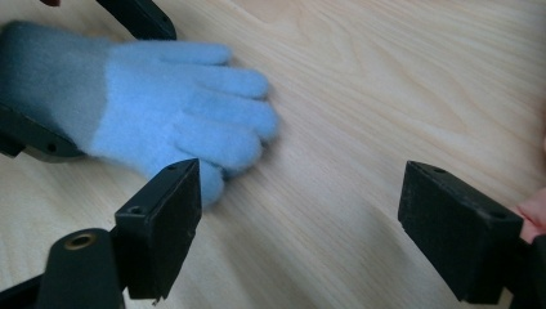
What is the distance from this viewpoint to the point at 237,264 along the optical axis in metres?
0.110

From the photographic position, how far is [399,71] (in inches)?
5.93

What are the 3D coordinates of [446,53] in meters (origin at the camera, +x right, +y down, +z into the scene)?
(0.097, -0.056, 0.155)

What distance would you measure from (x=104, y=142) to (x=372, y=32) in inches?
6.07

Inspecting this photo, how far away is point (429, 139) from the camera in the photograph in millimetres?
130

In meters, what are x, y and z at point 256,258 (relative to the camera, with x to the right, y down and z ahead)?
(-0.006, 0.041, 0.111)

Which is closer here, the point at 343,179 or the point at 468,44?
the point at 343,179

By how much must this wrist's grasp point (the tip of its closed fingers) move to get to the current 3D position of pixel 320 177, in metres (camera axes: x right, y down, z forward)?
(0.012, 0.004, 0.013)

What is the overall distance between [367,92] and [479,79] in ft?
0.194

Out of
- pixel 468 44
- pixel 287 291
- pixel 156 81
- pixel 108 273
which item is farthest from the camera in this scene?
pixel 468 44

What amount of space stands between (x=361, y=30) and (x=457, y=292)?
14.8 centimetres

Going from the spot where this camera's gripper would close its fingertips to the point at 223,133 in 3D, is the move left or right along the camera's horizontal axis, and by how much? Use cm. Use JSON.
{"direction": "left", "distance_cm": 2.9}

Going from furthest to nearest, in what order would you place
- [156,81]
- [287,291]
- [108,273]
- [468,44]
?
[468,44], [156,81], [287,291], [108,273]

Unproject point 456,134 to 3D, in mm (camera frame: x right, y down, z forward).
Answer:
(86, -9, 131)

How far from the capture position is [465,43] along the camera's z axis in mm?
158

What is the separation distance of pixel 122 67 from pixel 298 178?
9.3 cm

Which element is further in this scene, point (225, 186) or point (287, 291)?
point (225, 186)

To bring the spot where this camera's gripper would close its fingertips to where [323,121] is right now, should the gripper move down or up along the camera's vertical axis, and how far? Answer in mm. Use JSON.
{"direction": "up", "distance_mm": 23}

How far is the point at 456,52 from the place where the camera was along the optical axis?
0.155 metres

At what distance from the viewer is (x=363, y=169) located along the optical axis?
0.412 ft

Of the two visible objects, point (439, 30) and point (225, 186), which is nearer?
point (225, 186)

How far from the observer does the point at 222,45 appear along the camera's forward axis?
146 millimetres

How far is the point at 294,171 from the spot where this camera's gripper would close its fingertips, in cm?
1.5

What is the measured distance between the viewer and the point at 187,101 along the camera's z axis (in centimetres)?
12.2

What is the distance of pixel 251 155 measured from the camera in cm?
11.7

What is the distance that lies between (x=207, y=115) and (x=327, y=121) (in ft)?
0.190
